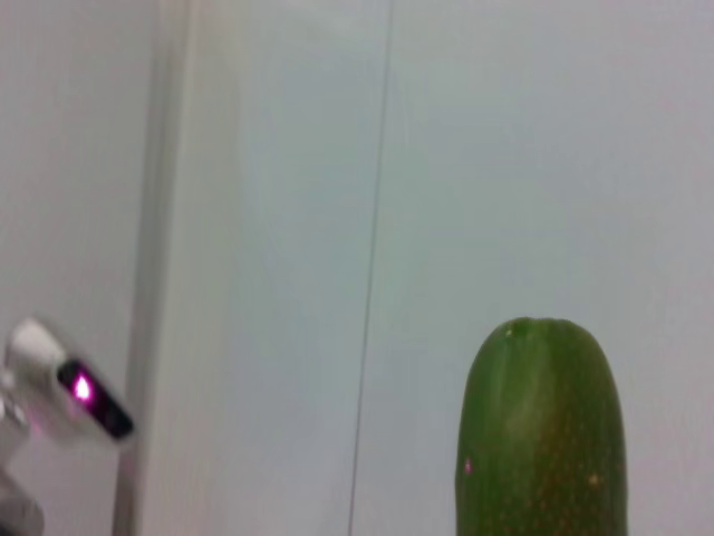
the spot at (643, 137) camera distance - 43.2 centimetres
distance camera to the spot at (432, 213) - 60.4 centimetres
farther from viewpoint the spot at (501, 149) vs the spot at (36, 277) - The spot at (36, 277)
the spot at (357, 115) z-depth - 71.6 centimetres
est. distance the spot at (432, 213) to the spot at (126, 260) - 95.4 centimetres
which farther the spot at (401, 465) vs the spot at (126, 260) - The spot at (126, 260)
